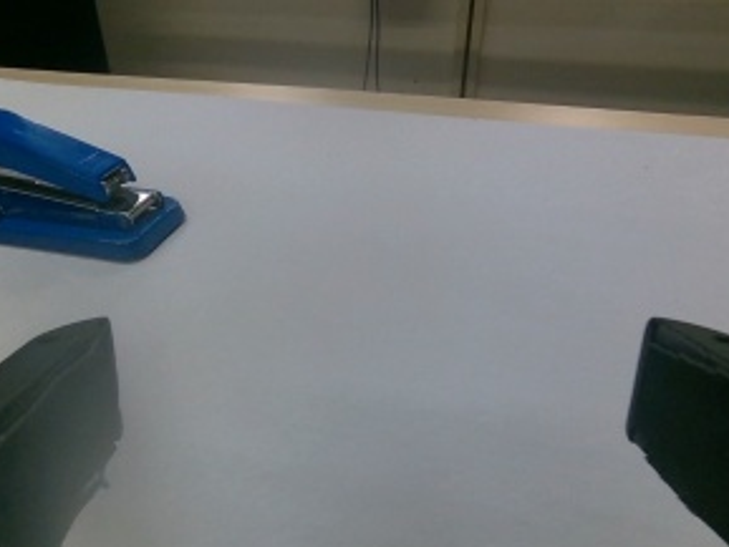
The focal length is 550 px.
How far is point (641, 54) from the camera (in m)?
1.255
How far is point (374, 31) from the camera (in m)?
1.376
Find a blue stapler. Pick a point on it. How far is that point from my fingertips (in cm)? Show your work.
Where the fingertips would meet: at (365, 333), depth ≈ 11.2 cm
Blue stapler: at (46, 195), depth ≈ 27.1 cm
Forward = object depth - fingertip depth = 27.1 - 11.2 = 15.9 cm
Right of the fingertips ≈ -14.5 cm
Down from the fingertips ≈ -5.9 cm
Distance = sqrt(forward^2 + right^2 + down^2) = sqrt(15.9^2 + (-14.5)^2 + (-5.9)^2) = 22.3 cm
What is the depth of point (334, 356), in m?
0.204
